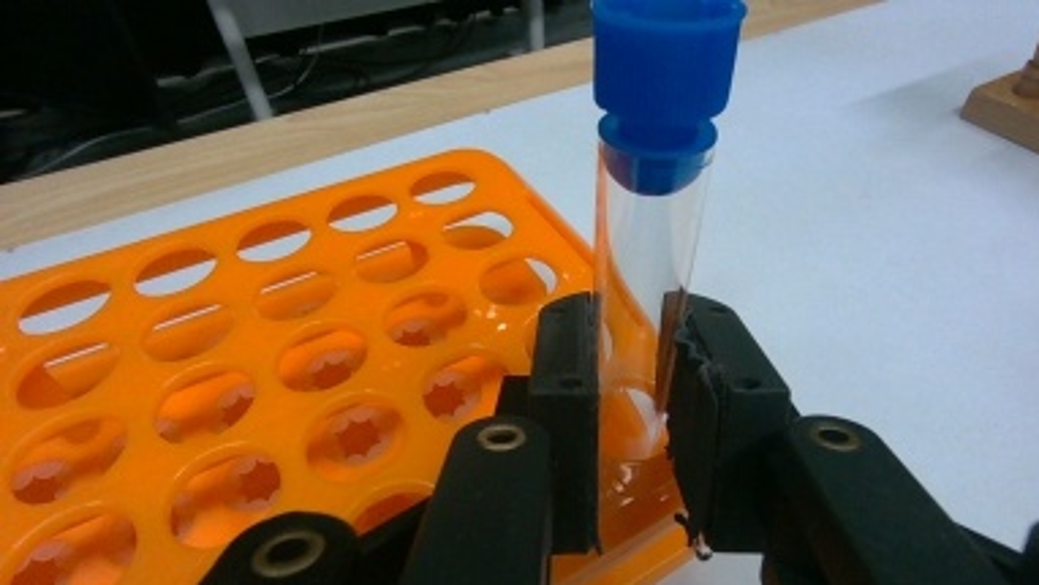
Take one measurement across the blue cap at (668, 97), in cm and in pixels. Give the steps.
True size ≈ 1.3 cm
Endpoints: (597, 97), (727, 97)
Size in the image = 727 - 597 = 130 px
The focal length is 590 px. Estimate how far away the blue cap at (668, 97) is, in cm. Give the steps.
Depth = focal length × true size / size in the image = 590 × 1.3 / 130 = 5.9 cm
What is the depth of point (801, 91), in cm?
30.9
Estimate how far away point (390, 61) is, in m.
1.784
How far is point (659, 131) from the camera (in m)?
0.061
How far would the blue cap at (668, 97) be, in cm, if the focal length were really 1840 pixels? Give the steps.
Depth = focal length × true size / size in the image = 1840 × 1.3 / 130 = 18.4 cm
